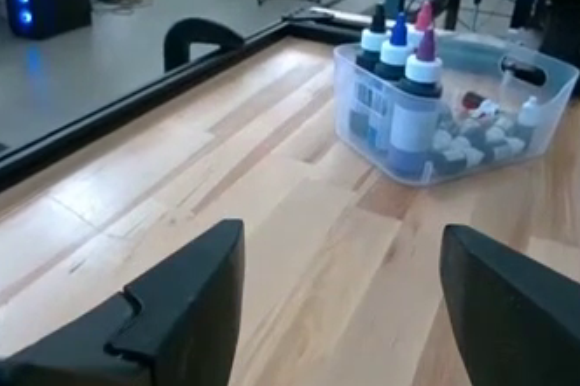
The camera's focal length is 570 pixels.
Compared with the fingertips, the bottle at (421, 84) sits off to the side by eight centimetres right.
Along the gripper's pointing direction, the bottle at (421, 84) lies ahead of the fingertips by thirty-four centimetres.
